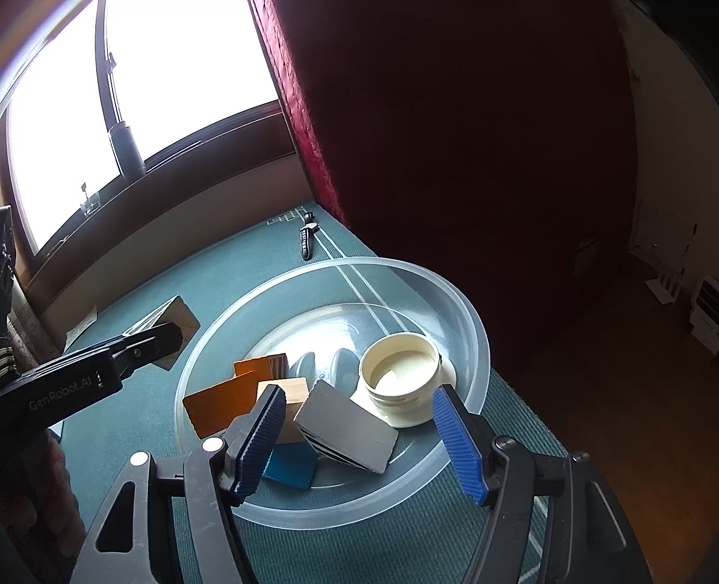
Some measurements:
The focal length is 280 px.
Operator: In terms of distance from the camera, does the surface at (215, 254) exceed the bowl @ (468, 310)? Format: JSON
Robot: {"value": true}
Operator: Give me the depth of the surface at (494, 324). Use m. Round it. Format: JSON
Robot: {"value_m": 0.69}
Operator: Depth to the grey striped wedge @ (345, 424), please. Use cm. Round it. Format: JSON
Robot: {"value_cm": 14}
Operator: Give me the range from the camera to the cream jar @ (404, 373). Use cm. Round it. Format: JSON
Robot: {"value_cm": 17}
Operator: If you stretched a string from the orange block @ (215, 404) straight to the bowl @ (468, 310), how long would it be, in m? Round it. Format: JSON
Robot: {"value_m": 0.18}
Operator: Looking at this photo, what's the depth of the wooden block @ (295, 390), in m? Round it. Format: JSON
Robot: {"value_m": 0.15}
